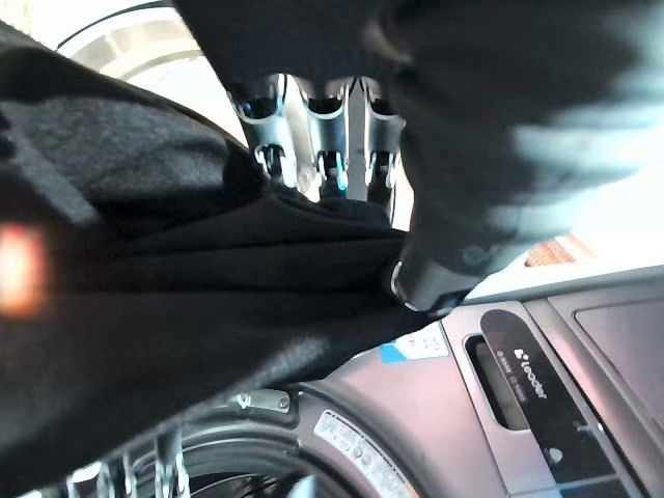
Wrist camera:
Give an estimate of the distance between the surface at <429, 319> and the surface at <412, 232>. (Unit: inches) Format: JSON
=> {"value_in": 1.6}
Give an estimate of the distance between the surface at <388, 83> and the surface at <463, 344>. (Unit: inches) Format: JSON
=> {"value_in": 12.1}
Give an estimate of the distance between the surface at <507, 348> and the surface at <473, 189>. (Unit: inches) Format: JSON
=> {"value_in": 12.0}
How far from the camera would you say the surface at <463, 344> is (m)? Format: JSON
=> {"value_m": 0.329}
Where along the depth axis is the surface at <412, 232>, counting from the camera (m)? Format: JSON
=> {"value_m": 0.093}
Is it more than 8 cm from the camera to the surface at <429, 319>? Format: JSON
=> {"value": true}
